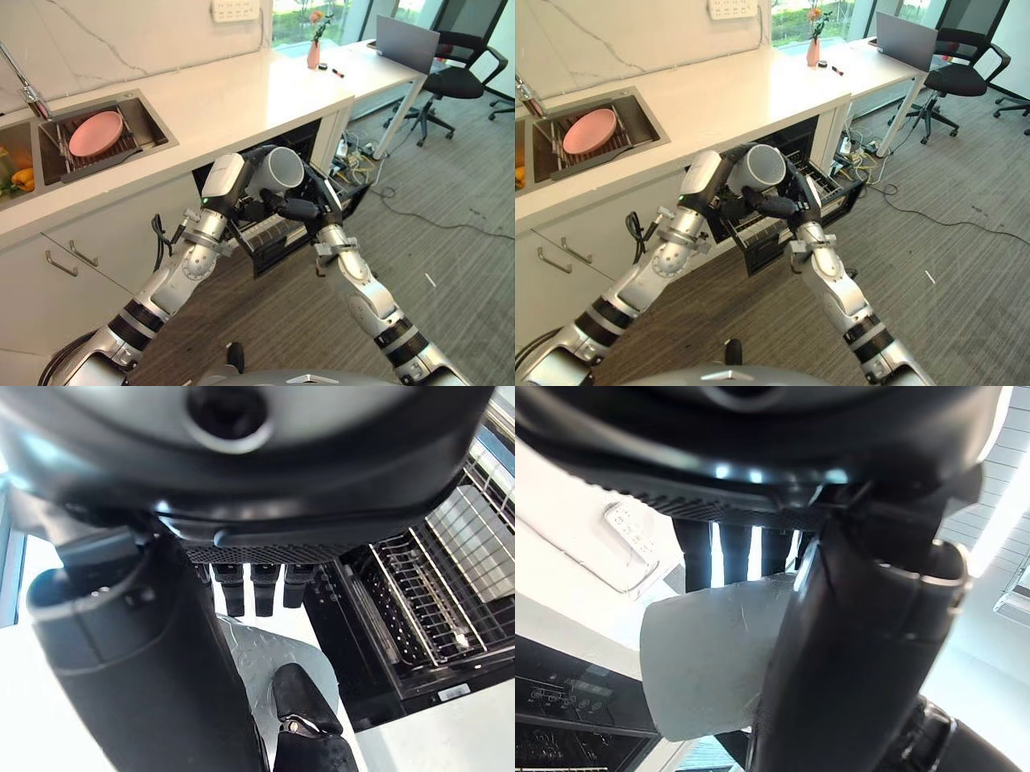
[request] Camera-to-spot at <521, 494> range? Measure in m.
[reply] 0.649 m
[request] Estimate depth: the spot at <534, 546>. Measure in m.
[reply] 0.713 m
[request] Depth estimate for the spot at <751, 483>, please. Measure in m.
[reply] 0.052 m
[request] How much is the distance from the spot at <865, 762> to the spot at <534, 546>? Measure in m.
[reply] 0.912 m
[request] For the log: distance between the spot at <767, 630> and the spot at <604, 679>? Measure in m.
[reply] 0.427 m
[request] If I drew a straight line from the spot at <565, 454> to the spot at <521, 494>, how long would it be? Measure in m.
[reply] 0.826 m
